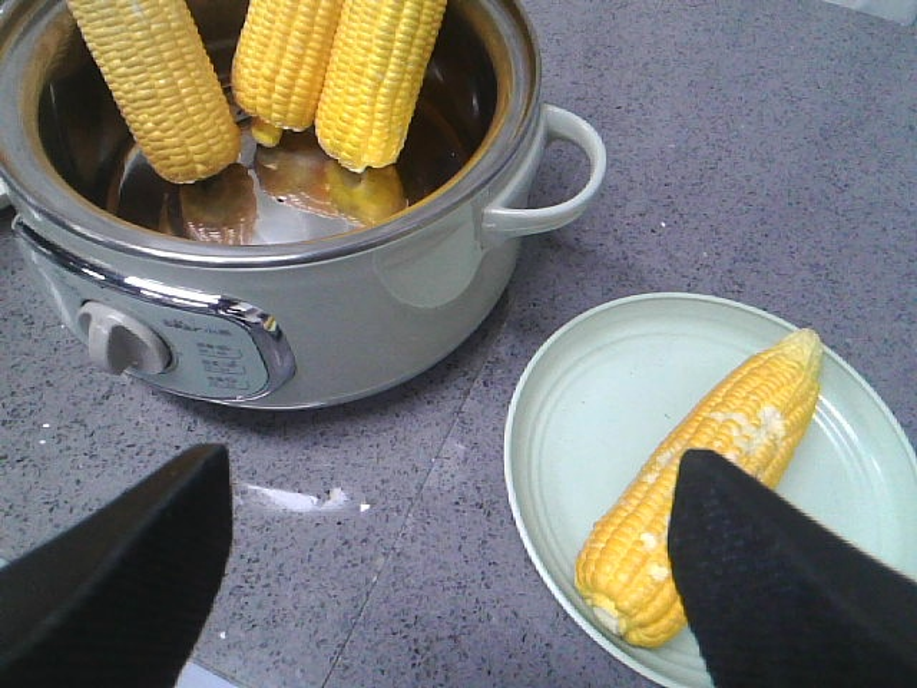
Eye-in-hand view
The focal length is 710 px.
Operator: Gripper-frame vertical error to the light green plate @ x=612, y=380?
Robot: down by 9.5 cm
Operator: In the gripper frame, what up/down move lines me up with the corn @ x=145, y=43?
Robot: up by 7.2 cm
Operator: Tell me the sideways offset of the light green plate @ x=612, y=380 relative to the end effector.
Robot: right by 8.4 cm
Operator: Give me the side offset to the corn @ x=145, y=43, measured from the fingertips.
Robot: left by 13.8 cm
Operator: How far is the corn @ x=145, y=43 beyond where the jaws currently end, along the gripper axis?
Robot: about 24.0 cm
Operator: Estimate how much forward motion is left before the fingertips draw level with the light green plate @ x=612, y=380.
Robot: about 23.8 cm
